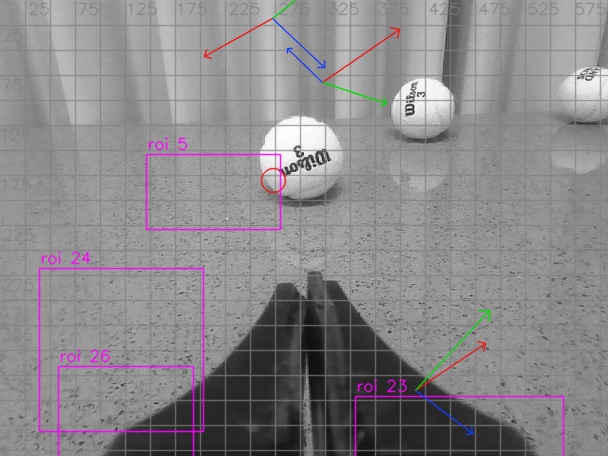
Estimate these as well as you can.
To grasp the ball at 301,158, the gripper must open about 6.7 cm.
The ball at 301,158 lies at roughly 35.8 cm from the camera.
